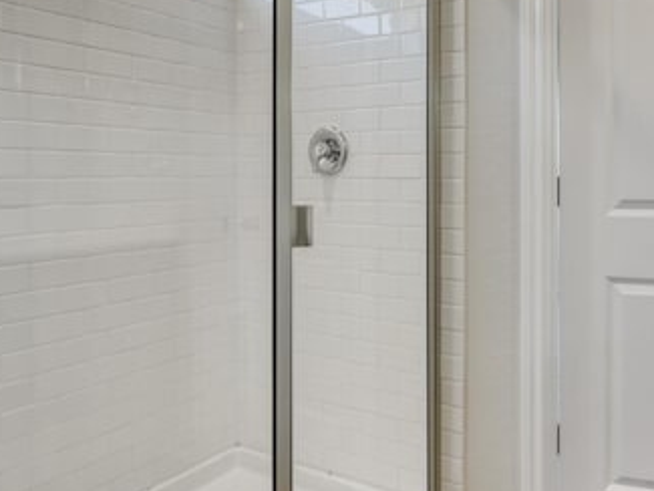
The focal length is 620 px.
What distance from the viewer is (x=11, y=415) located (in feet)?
6.25

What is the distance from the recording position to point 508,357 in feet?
5.83

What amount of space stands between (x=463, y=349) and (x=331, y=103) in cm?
83

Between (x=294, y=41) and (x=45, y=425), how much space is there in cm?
128

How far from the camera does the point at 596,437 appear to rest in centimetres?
173

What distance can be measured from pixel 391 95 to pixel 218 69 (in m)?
0.60

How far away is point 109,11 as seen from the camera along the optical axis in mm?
1959

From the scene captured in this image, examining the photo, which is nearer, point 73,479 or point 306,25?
point 306,25

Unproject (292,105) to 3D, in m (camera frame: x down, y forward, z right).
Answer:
(-0.36, 1.59, -0.08)

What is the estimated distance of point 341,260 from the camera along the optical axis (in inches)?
75.8

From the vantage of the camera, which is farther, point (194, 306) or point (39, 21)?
point (194, 306)

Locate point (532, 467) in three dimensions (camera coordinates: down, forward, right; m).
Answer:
(0.62, 1.74, 0.58)

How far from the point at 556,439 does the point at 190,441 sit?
1147 mm

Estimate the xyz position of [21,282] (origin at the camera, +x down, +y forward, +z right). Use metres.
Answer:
(0.09, 1.89, -0.81)

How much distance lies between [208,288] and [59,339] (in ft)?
1.40

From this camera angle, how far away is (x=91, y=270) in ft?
6.65

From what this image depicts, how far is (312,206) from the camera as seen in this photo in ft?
5.73

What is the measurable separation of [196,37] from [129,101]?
0.30 meters

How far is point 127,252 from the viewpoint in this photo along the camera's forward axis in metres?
2.08

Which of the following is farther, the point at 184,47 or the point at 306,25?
the point at 184,47

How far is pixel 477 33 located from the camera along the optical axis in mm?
1734
